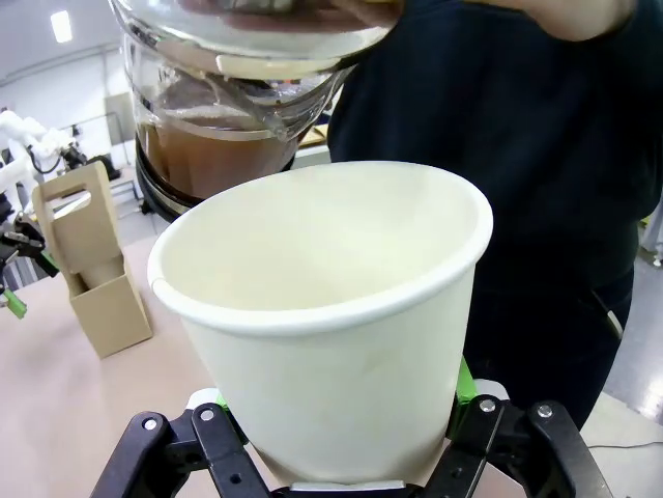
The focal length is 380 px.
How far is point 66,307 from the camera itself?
0.543 m

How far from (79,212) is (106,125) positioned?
6121mm

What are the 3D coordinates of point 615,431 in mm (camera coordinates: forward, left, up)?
(1016, -1064, -648)

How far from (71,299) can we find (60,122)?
619.0 centimetres

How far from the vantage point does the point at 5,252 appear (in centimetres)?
35.4

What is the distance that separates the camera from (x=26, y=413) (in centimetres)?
31.1

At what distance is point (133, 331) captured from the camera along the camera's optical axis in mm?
423

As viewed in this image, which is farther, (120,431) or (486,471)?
(120,431)

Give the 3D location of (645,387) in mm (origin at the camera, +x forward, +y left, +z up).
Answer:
(1136, -1341, -553)

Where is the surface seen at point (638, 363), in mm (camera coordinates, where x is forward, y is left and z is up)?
(1265, -1401, -482)

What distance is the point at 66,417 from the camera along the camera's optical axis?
31.1 cm

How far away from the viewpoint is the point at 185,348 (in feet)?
1.355

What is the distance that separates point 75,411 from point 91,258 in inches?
8.62

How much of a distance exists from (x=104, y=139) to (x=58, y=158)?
4248mm

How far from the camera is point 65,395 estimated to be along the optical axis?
0.343m

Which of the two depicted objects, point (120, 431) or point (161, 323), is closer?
point (120, 431)

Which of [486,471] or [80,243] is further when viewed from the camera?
[80,243]

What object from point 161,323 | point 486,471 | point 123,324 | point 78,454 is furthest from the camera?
point 161,323

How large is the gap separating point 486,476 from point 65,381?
1.517 feet

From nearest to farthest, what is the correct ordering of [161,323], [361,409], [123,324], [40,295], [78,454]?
[361,409] → [78,454] → [123,324] → [161,323] → [40,295]

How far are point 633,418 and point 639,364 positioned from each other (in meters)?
0.352

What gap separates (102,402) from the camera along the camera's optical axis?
13.17 inches

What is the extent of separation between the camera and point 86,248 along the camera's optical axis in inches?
17.44
